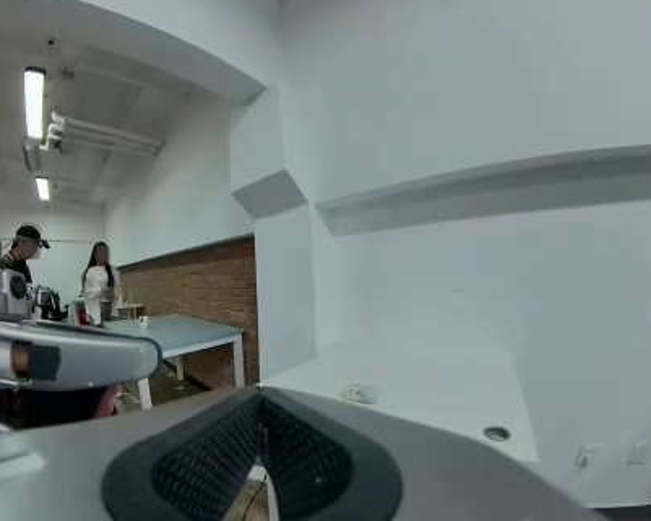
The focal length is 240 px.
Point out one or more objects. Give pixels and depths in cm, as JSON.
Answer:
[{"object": "soap", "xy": [359, 391], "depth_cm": 70.7}]

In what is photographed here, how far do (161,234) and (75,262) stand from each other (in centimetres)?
391.3

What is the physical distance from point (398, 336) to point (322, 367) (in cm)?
38.3

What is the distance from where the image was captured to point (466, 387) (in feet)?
2.355

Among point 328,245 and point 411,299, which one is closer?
point 411,299

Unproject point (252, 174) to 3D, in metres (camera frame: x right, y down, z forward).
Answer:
(-0.352, -0.437, 1.154)

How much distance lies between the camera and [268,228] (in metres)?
1.299

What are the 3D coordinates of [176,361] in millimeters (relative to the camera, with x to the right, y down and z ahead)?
(-1558, 1104, 2184)

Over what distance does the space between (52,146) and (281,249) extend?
336.9cm

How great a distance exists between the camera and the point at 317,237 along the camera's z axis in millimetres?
1179

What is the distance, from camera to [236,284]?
1.752 metres

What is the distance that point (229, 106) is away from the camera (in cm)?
172.1

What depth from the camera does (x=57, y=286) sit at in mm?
3283

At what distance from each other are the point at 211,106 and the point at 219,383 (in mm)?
2509

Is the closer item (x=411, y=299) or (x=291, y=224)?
(x=411, y=299)

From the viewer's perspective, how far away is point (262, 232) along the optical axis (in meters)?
1.325

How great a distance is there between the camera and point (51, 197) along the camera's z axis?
9.928ft

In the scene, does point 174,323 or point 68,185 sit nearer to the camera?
point 174,323
